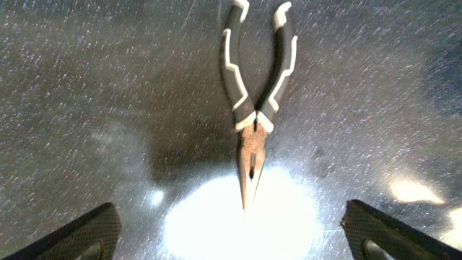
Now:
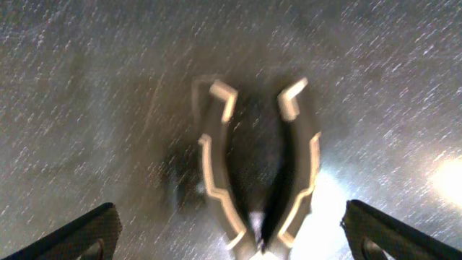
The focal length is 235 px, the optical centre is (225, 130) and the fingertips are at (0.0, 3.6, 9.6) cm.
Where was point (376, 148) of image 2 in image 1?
[329, 60]
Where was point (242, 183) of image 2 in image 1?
[245, 72]
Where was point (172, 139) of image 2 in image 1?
[201, 36]
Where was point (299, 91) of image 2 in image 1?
[287, 9]
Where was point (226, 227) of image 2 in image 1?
[235, 91]
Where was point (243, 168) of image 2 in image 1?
[246, 62]
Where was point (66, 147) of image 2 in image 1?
[124, 31]
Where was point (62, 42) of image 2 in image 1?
out of view
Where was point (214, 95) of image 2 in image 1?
[236, 2]
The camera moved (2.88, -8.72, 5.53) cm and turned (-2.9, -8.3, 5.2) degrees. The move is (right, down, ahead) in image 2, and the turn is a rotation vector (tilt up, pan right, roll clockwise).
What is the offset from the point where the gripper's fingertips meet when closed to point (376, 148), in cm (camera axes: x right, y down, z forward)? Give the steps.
Same point in image 1: (329, 60)
Lens distortion: small
With the camera's turn undone = (329, 60) rotated by (2.9, 8.3, -5.2) degrees = (367, 29)
Parallax in y = 29 - 148 = -119 px
Pixels from centre = 29 - 130 = -101 px
Depth = (focal length × move down - pixels from centre × move ahead) / parallax = (235 × (-8.72) - (-101) × 5.53) / (-119) = (-2049.2 - (-558.53)) / (-119) = -1490.67 / (-119) = 12.5 cm
Right of the camera = (x - centre x) × depth / focal length = (376 - 225) × 12.5 / 235 = 8.0 cm
Down from the camera = (y - centre y) × depth / focal length = (148 - 130) × 12.5 / 235 = 1.0 cm
From the fingertips = (right, down, depth) - fingertips = (8.0, 1.0, 12.5) - (0.0, 3.6, 9.6) = (8.0, -2.6, 2.9) cm
Is that point where the fingertips would close? no
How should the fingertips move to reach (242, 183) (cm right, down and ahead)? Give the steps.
Same point in image 1: (245, 72)
Lens distortion: small
With the camera's turn undone = (245, 72) rotated by (2.9, 8.3, -5.2) degrees = (274, 55)
Parallax in y = 55 - 183 = -128 px
Pixels from centre = 55 - 130 = -75 px
Depth = (focal length × move down - pixels from centre × move ahead) / parallax = (235 × (-8.72) - (-75) × 5.53) / (-128) = (-2049.2 - (-414.75)) / (-128) = -1634.45 / (-128) = 12.8 cm
Right of the camera = (x - centre x) × depth / focal length = (242 - 225) × 12.8 / 235 = 0.9 cm
Down from the camera = (y - centre y) × depth / focal length = (183 - 130) × 12.8 / 235 = 2.9 cm
From the fingertips = (right, down, depth) - fingertips = (0.9, 2.9, 12.8) - (0.0, 3.6, 9.6) = (0.9, -0.7, 3.2) cm
Is that point where the fingertips would close? no
